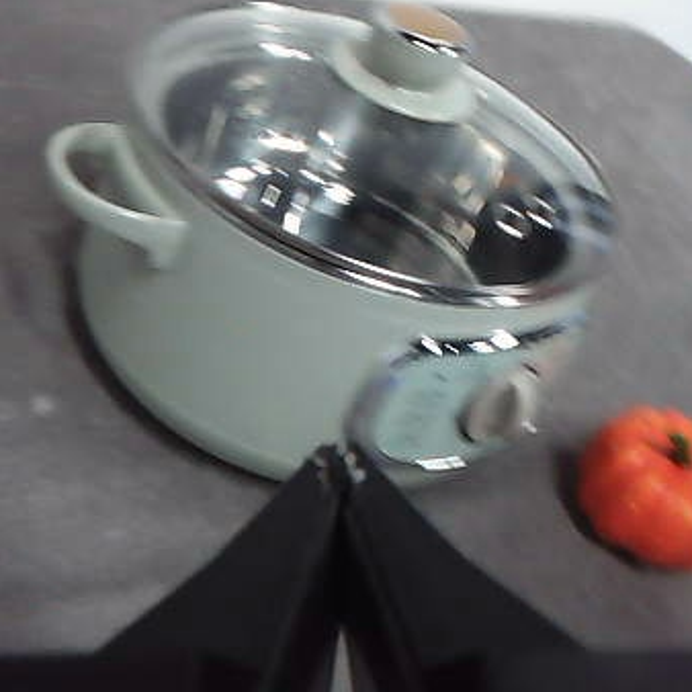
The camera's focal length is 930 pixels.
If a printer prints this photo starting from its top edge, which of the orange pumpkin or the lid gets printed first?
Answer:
the lid
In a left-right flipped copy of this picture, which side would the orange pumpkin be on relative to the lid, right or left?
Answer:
left
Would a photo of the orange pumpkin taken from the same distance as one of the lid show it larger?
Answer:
no
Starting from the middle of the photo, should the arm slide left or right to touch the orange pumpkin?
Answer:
right
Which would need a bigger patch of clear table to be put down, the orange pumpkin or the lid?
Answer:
the lid
